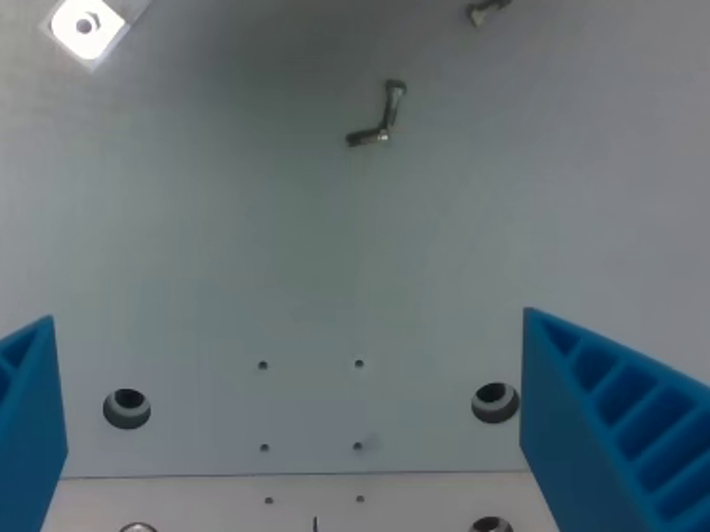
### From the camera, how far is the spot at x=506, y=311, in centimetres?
44 centimetres from the camera.

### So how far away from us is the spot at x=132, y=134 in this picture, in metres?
0.39 metres or so.

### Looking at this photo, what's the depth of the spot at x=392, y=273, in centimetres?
43 centimetres, roughly.

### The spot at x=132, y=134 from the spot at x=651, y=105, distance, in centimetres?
Somewhere around 18 centimetres.

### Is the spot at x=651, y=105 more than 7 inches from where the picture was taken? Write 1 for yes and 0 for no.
1

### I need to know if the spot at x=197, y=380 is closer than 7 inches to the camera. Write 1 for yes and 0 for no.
0

